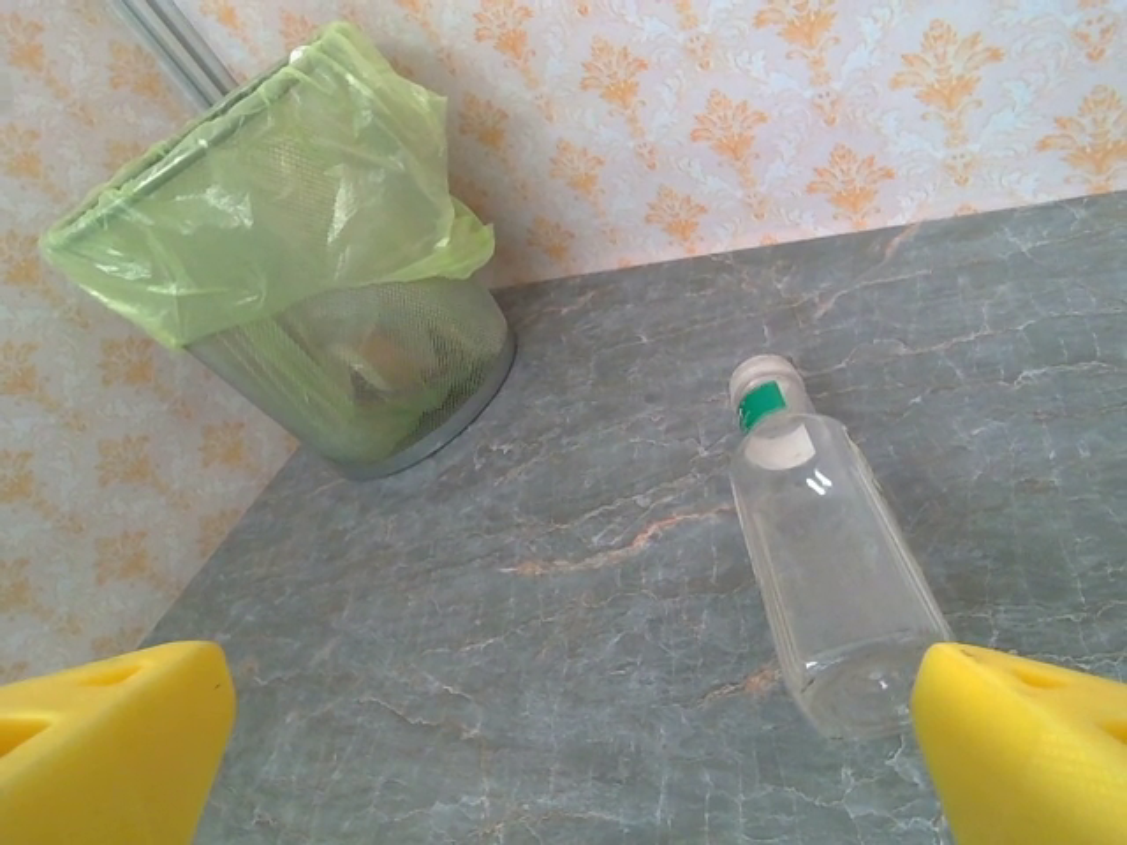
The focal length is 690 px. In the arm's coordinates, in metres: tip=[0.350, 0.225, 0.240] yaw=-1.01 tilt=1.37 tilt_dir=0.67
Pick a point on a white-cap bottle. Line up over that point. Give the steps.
White-cap bottle: at (854, 617)
Where the gripper would land: below the picture
Offset right in the picture ≈ 0.030 m
Offset up in the picture ≈ 0.095 m
Picture right, in the arm's axes = (cos(yaw), sin(yaw)) = (cos(-1.01), sin(-1.01)) = (0.532, -0.847)
Picture up, in the arm's axes = (-sin(yaw), cos(yaw)) = (0.847, 0.532)
Move = offset right * picture right + offset up * picture up = 0.030 * (0.532, -0.847) + 0.095 * (0.847, 0.532) = (0.096, 0.025) m
Goal = tip + move = (0.350, 0.225) + (0.096, 0.025) = (0.446, 0.250) m
Length of the move = sqrt(0.096^2 + 0.025^2) = 0.099 m
Lined up already (within 0.02 m)? 0.099 >= 0.02, so no
